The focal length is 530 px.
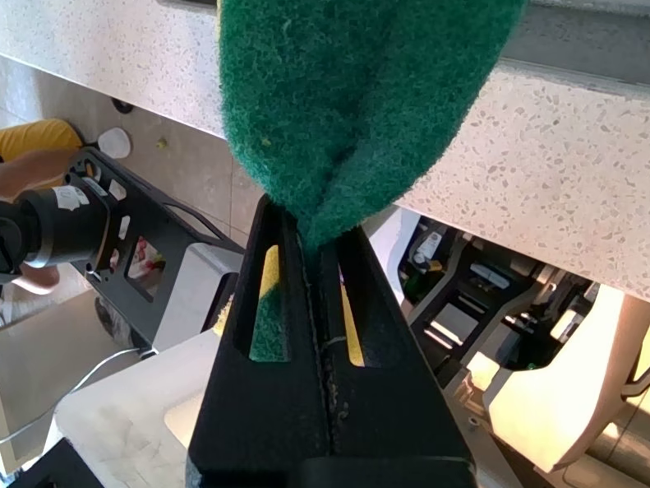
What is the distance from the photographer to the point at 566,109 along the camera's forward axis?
29.1 cm

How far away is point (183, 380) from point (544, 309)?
92.2cm

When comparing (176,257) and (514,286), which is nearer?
(176,257)

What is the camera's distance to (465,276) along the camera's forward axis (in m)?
1.05

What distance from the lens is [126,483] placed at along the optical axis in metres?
0.26

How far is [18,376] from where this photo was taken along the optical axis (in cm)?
186.0

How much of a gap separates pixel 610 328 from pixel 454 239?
0.29 m

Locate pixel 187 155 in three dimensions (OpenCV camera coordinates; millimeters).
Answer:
(-483, -307, 1797)

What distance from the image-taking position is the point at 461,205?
13.46 inches

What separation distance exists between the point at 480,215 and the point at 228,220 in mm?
1500

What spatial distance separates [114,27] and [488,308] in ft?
2.61

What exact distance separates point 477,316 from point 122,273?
67.0cm

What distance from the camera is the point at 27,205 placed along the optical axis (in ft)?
1.69

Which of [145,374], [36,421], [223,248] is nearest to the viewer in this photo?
[145,374]

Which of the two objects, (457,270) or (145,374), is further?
(457,270)

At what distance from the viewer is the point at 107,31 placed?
484 mm

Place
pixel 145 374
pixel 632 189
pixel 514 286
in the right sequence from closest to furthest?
1. pixel 632 189
2. pixel 145 374
3. pixel 514 286

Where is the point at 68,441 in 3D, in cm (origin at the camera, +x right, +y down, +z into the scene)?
(-13.8, 10.6, 27.1)

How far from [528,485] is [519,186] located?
0.23m

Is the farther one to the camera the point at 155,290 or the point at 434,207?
the point at 155,290

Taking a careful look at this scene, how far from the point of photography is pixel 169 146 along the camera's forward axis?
184.3cm

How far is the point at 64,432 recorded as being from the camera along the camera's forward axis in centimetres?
27.4

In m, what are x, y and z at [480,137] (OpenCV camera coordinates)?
(0.089, -0.062, 0.321)
